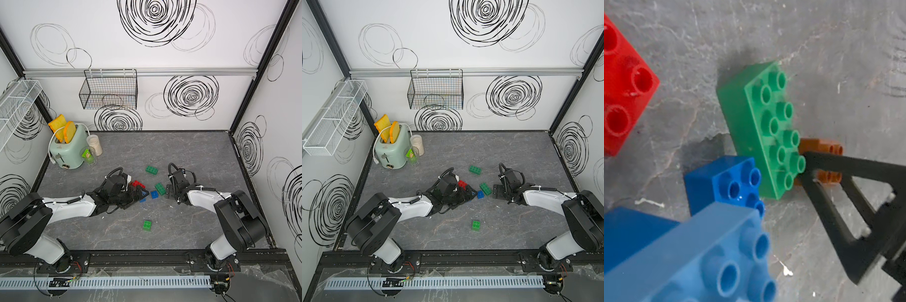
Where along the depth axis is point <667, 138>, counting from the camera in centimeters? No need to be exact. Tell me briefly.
Point <667, 138> lies at roughly 15 centimeters from the camera.
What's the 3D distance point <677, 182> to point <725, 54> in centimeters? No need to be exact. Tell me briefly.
The straight-line distance between point <677, 182> and point <725, 54> is 7 centimeters.
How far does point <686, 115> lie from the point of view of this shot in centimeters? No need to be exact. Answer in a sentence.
From the viewpoint of this photo, point <686, 115> is 16 centimeters away.
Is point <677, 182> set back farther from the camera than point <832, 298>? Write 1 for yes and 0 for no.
0
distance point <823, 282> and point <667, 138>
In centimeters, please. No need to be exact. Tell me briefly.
The Euclidean distance from point <823, 282> to point <667, 138> measures 21 centimeters.
